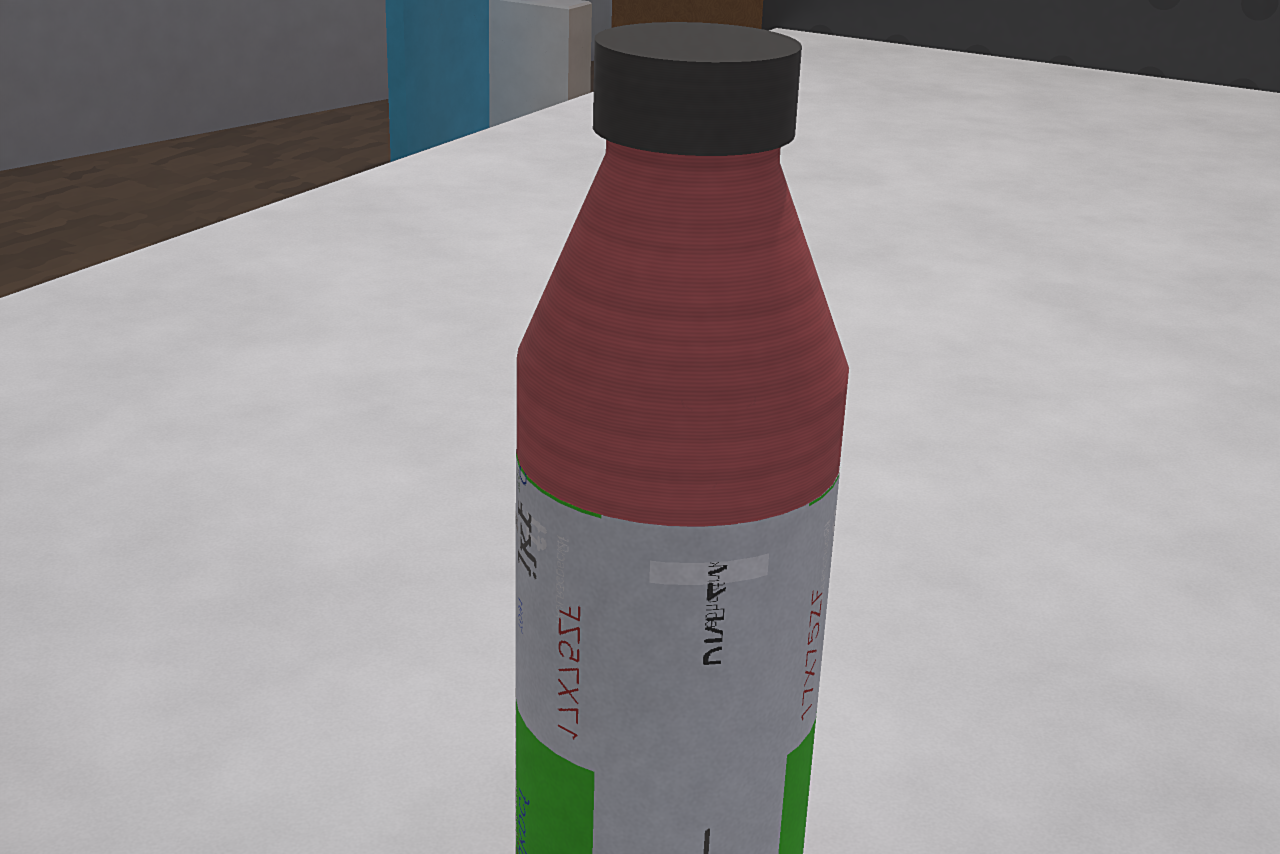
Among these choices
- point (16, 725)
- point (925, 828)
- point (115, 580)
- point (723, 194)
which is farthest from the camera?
point (115, 580)

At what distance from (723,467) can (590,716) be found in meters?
0.049

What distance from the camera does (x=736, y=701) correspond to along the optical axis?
24.5cm

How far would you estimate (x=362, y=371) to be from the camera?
1.734ft

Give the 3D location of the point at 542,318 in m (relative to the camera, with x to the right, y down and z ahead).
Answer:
(-0.015, -0.016, 0.237)

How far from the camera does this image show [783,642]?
0.805ft

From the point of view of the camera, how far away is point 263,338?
0.553 meters

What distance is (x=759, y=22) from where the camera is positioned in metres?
2.625

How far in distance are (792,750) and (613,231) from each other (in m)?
0.092

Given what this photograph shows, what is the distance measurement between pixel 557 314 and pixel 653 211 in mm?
22

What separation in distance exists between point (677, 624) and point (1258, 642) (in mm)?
214

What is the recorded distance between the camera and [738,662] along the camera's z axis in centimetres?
24.2

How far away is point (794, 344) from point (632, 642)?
5.2 cm

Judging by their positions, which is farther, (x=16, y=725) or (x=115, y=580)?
(x=115, y=580)

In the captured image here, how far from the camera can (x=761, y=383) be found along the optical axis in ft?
0.739

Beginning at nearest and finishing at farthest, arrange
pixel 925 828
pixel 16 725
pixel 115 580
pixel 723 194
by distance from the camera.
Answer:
pixel 723 194 < pixel 925 828 < pixel 16 725 < pixel 115 580

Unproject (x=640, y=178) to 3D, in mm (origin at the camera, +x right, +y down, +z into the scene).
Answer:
(0, -36, 224)

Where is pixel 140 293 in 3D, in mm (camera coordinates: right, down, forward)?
(-188, -50, 590)

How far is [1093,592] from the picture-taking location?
410 mm

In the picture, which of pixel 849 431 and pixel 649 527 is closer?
pixel 649 527

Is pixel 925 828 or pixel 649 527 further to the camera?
pixel 925 828

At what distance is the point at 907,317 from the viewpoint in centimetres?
59.5

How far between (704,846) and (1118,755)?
131mm
